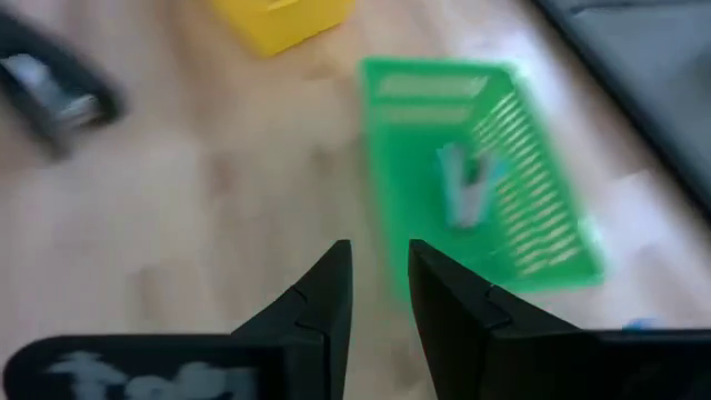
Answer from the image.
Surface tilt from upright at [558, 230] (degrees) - 6°
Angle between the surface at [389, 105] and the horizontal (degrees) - 80°
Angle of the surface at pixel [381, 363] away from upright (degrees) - 90°
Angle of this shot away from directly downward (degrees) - 28°
